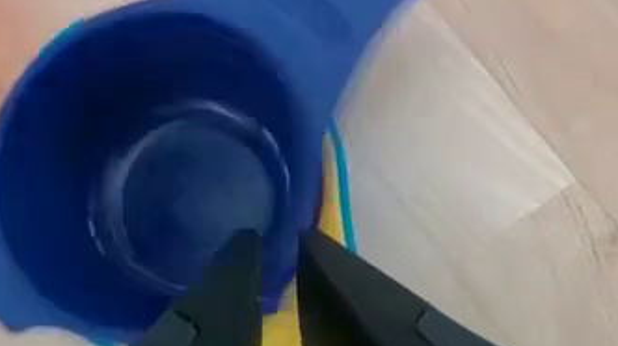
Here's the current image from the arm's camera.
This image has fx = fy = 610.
Question: How far from the camera would you say the purple cup @ <149, 185> is?
Answer: Approx. 16.8 cm.

Question: Do we move right or left to line up with the purple cup @ <149, 185>?
Answer: Left.

